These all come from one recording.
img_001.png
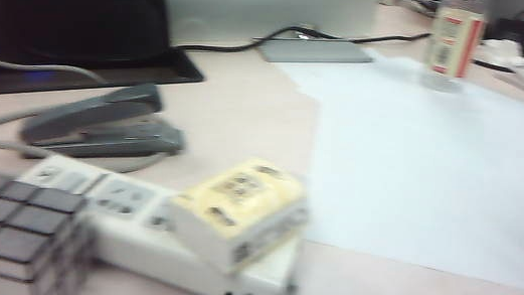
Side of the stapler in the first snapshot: left.
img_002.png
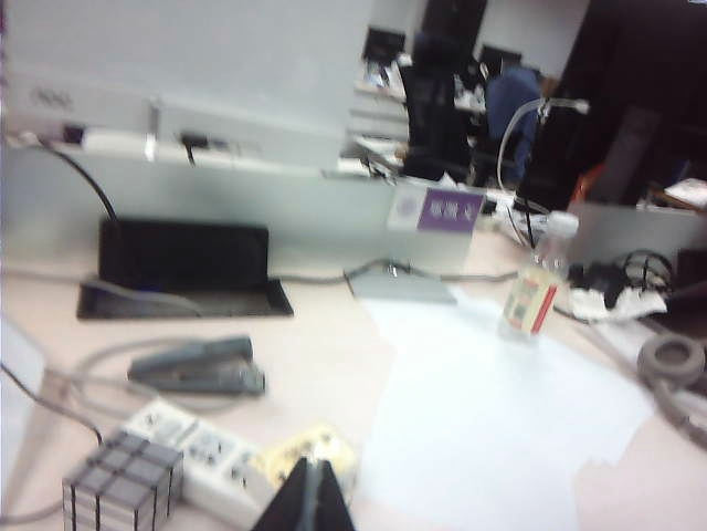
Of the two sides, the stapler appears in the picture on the left.
